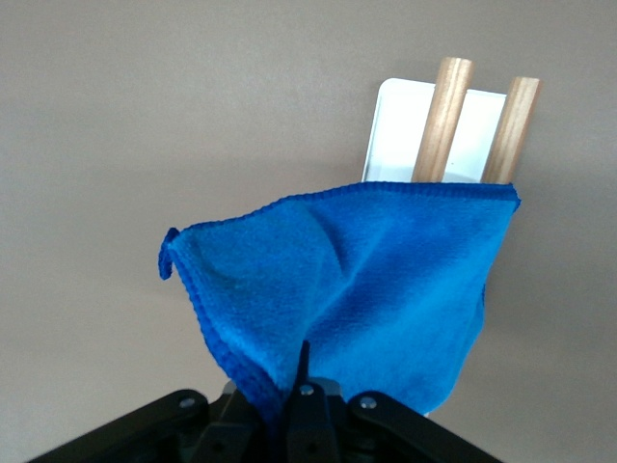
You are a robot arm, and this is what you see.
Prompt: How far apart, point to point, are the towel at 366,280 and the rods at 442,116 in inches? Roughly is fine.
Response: 3

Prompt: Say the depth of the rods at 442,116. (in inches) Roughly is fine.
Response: 7

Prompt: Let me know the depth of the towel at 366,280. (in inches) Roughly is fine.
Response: 7

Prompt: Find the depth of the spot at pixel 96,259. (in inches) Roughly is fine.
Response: 16

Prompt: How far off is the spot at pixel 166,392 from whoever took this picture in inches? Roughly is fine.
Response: 17

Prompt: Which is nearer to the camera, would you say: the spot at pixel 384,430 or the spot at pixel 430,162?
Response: spot at pixel 384,430

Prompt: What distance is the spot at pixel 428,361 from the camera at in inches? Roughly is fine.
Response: 9

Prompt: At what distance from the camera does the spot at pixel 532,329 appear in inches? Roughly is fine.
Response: 13

